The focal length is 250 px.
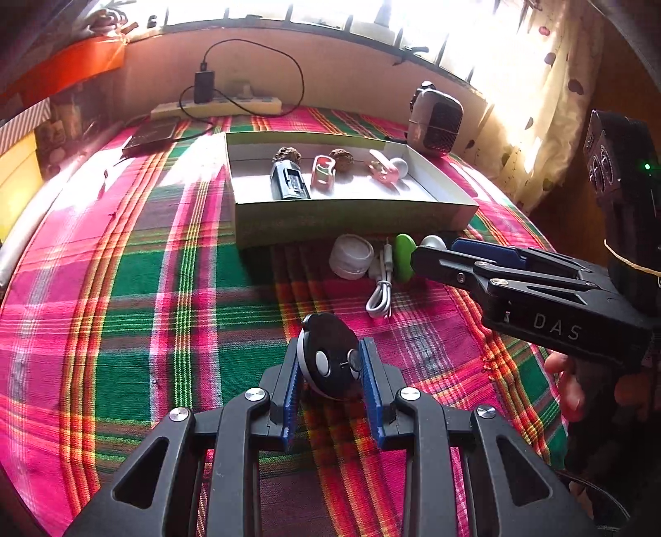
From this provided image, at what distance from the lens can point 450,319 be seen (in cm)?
16.7

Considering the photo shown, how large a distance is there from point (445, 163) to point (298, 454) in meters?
0.520

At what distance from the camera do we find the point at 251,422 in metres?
0.065

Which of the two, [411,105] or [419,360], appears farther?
[411,105]

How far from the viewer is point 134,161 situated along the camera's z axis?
0.713 feet

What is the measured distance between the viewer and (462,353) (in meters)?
0.150

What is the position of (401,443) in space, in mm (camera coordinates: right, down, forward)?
(21, 48, 62)

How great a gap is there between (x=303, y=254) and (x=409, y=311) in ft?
0.268

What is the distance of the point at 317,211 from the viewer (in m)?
0.163

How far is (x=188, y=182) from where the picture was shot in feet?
0.676

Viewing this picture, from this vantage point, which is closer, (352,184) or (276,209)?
(276,209)

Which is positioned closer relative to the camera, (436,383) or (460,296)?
(436,383)

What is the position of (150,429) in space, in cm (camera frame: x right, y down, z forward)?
(-8.5, 7.0, 8.2)

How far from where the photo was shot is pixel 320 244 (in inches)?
7.26

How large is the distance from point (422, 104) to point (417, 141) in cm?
7.4

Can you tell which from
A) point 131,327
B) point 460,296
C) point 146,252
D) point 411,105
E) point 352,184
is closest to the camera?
point 131,327

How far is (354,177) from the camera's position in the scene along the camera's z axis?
27.1 cm

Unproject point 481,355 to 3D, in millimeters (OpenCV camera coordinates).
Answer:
(106, 52, 152)

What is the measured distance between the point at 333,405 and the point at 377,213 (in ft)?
0.451

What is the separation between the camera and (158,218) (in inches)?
6.60

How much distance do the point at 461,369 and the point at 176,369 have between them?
0.165 metres

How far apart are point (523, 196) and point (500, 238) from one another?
0.688m

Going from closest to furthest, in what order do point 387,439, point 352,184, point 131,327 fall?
1. point 387,439
2. point 131,327
3. point 352,184
